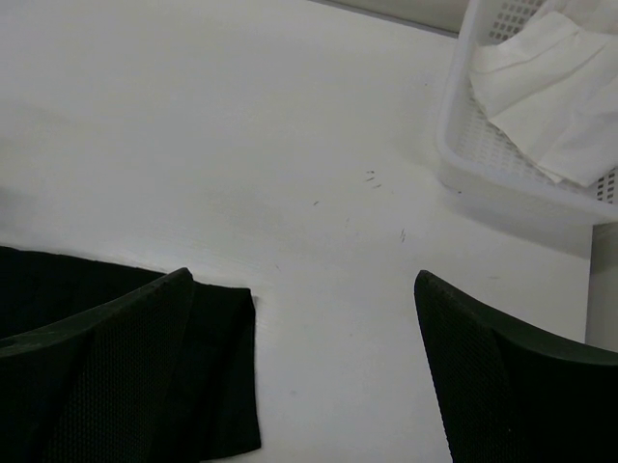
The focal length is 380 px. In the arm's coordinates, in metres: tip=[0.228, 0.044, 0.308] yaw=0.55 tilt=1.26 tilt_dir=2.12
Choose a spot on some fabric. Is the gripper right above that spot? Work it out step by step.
Fabric: at (207, 422)
Where the gripper would land: (311, 347)
Gap right in the picture ≈ -0.106 m
Gap up in the picture ≈ -0.076 m
Picture right, in the arm's axes = (cos(yaw), sin(yaw)) = (cos(0.55), sin(0.55)) = (0.853, 0.523)
Picture up, in the arm's axes = (-sin(yaw), cos(yaw)) = (-0.523, 0.853)
Move = gap right * picture right + gap up * picture up = -0.106 * (0.853, 0.523) + (-0.076) * (-0.523, 0.853) = (-0.051, -0.120) m
New position = tip + move = (0.228, 0.044) + (-0.051, -0.120) = (0.177, -0.076) m
Length of the move = sqrt((-0.051)^2 + (-0.120)^2) = 0.130 m
Lined up (within 0.02 m)? 0.130 >= 0.02, so no
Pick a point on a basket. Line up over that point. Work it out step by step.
Basket: at (484, 168)
Where the gripper would land: (311, 347)
Gap right in the picture ≈ 0.179 m
Gap up in the picture ≈ 0.170 m
Picture right, in the arm's axes = (cos(yaw), sin(yaw)) = (cos(0.55), sin(0.55)) = (0.853, 0.523)
Picture up, in the arm's axes = (-sin(yaw), cos(yaw)) = (-0.523, 0.853)
Move = gap right * picture right + gap up * picture up = 0.179 * (0.853, 0.523) + 0.170 * (-0.523, 0.853) = (0.064, 0.239) m
New position = tip + move = (0.228, 0.044) + (0.064, 0.239) = (0.292, 0.283) m
Length of the move = sqrt(0.064^2 + 0.239^2) = 0.247 m
Lined up already (within 0.02 m)? 0.247 >= 0.02, so no
